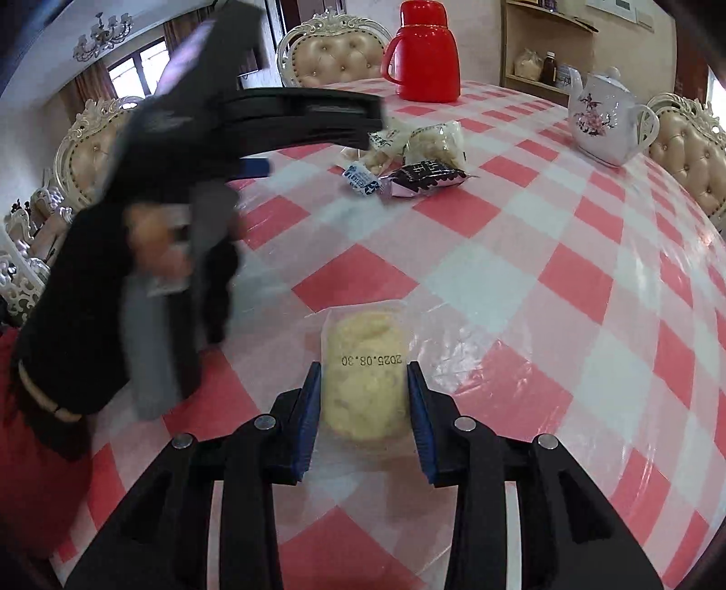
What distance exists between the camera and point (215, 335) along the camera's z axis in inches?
5.20

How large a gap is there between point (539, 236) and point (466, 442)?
0.18 metres

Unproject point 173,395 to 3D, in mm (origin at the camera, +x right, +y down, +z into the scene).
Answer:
(-88, 43, 102)

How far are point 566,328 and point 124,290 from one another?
0.732ft

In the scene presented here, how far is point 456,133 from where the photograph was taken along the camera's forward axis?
0.22 metres

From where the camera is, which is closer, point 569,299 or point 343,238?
point 569,299

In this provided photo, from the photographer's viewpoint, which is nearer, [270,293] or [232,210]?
[232,210]

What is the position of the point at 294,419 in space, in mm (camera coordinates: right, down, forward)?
(-22, 37, 80)

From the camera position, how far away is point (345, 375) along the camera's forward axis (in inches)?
4.45

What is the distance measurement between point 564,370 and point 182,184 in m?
0.20

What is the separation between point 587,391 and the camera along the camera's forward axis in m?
0.11

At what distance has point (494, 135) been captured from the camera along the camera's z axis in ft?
1.04

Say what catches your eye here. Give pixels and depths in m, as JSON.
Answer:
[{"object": "pastry", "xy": [363, 386], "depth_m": 0.110}]

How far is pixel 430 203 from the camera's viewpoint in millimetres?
214

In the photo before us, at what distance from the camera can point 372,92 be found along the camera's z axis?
1.750ft

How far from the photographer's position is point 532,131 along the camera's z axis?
337 millimetres

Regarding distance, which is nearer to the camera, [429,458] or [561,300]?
[429,458]

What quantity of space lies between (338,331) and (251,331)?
6.1 cm
